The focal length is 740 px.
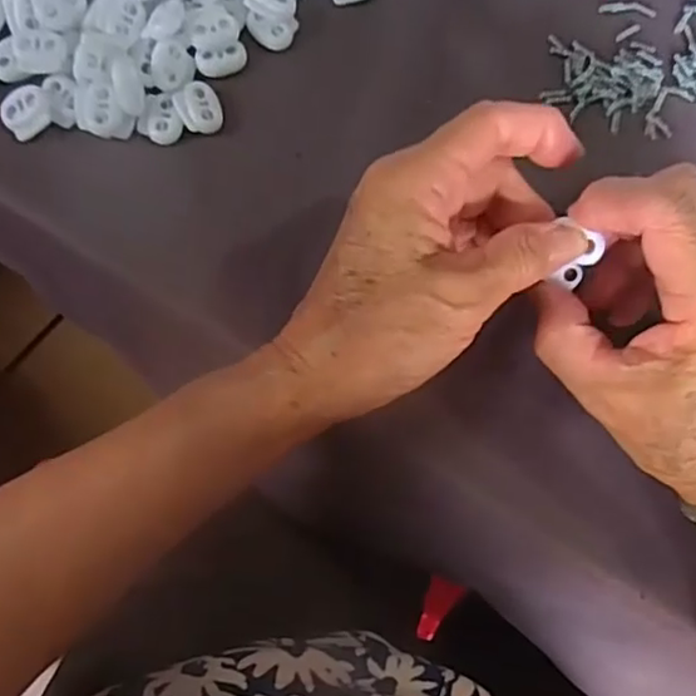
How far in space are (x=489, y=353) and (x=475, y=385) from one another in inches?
0.58

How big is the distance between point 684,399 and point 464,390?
3.50 inches

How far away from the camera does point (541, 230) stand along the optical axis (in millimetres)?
275

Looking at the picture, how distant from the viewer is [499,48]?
0.362 metres

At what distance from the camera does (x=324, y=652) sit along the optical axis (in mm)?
333

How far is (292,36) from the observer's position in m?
0.360

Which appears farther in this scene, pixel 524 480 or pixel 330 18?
pixel 330 18

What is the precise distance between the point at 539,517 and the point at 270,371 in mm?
141

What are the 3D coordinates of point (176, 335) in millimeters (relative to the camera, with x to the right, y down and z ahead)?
(-76, -3, 341)

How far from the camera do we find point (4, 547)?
250 millimetres

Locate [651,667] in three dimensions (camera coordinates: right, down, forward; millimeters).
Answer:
(152, 161, 344)

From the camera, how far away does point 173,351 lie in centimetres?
34.9

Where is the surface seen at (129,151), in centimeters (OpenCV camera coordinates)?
(-9.4, -8.2, 34.5)

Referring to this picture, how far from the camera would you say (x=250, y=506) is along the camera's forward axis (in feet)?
1.319

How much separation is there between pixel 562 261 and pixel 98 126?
20.2 cm

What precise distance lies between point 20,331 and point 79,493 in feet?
2.422

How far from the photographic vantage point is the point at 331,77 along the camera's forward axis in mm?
354

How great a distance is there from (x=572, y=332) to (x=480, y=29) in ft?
0.547

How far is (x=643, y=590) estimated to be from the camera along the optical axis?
301 millimetres

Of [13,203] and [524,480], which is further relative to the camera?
[13,203]
